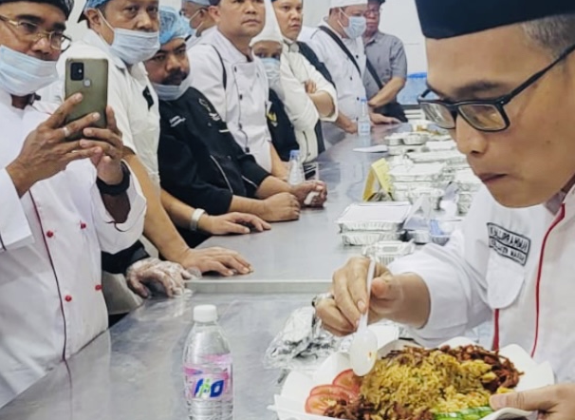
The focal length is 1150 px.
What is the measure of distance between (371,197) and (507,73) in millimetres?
3047

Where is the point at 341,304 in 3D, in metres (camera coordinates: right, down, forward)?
(0.08, 0.15, 1.82)

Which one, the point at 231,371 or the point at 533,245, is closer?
the point at 533,245

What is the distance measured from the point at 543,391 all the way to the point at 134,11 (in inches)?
108

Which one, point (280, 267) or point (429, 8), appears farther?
point (280, 267)

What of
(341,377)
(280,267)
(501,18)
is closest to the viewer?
(501,18)

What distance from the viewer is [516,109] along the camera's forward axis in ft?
4.59

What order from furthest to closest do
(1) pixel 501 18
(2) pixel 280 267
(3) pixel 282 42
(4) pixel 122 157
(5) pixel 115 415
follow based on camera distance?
(3) pixel 282 42, (2) pixel 280 267, (4) pixel 122 157, (5) pixel 115 415, (1) pixel 501 18

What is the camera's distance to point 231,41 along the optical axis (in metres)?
5.21

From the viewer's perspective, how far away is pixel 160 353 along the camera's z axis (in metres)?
2.73

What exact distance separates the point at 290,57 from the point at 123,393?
4.59 m

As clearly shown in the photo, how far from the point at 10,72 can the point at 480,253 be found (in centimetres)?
143

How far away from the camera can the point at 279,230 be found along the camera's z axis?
168 inches

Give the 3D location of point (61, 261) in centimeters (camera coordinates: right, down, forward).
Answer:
(-55, 13, 279)

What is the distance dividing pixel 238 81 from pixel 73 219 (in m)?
2.36

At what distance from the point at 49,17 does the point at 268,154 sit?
2.53m

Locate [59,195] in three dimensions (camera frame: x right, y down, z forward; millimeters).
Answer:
(-567, -36, 2852)

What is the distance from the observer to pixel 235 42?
5.22 metres

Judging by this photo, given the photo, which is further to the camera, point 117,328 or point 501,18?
point 117,328

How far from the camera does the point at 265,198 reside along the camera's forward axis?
4.80m

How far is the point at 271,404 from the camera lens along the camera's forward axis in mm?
2274

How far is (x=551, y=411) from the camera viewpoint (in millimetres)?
1367

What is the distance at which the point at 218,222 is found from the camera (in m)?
4.23
